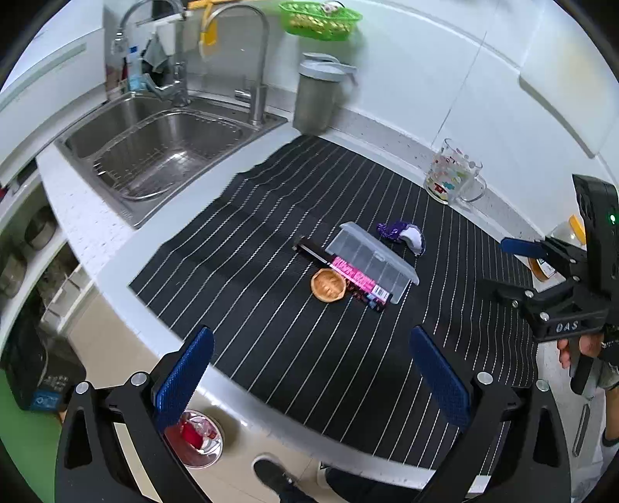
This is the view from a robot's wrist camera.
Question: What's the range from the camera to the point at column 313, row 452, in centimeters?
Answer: 16.9 cm

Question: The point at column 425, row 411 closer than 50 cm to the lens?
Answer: yes

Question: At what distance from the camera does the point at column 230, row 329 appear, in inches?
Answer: 8.6 in

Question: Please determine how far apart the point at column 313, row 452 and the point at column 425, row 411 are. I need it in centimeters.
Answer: 12.9 cm

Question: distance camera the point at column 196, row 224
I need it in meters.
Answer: 0.277 m

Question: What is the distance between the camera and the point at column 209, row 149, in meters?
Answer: 0.506 m

